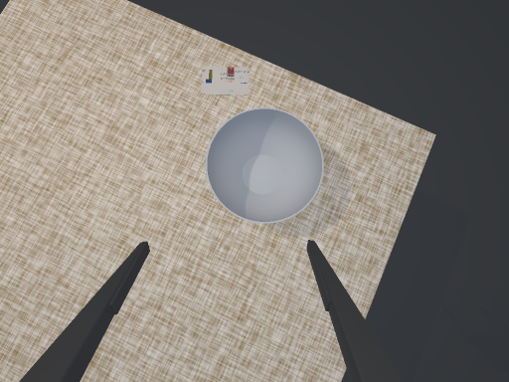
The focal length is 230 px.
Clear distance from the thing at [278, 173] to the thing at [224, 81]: 3in
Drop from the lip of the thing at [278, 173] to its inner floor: 3in
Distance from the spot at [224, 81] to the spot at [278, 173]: 8in
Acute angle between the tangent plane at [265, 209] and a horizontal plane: 50 deg
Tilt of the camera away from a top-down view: 7 deg
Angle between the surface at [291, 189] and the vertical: 46 deg
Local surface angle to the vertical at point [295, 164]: 46 deg
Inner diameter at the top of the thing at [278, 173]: 6in
